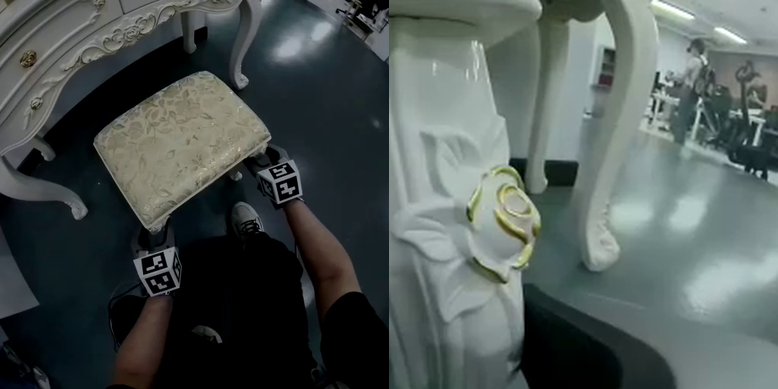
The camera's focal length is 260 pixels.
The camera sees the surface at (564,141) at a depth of 90 centimeters.
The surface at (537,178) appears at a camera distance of 80 centimeters.
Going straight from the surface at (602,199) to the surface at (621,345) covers 46 centimeters.
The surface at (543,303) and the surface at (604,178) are 43 centimeters apart.
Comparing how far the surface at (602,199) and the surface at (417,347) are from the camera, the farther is the surface at (602,199).
